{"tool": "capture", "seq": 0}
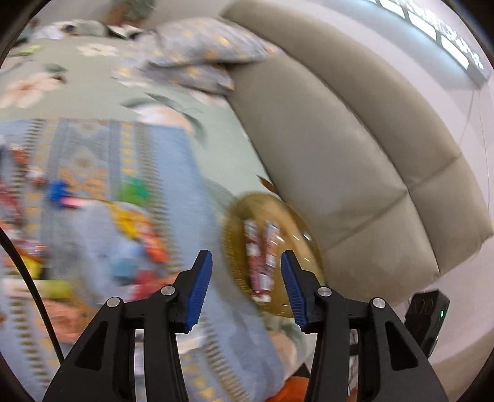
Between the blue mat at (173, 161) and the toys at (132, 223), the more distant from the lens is the blue mat.
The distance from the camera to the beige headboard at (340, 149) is 47 cm.
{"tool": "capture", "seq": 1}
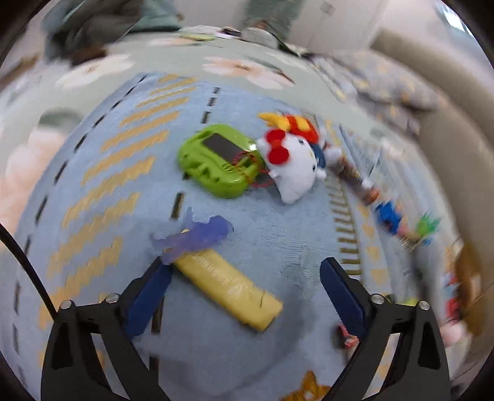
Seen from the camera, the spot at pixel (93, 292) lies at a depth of 8 cm.
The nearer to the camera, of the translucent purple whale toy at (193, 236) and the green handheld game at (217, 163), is the translucent purple whale toy.
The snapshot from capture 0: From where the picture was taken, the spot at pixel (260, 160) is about 62 cm away.
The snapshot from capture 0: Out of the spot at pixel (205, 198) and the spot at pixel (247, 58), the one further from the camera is the spot at pixel (247, 58).
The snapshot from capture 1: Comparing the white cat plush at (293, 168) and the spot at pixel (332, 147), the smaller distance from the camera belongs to the white cat plush at (293, 168).
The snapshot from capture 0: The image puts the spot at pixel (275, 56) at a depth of 60 cm.
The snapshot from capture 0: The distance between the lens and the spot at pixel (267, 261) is 35 cm.
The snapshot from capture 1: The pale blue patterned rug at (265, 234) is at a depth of 14 cm.
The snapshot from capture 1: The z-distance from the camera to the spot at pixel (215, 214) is 14 cm.
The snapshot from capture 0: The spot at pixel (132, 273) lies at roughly 19 cm from the camera.
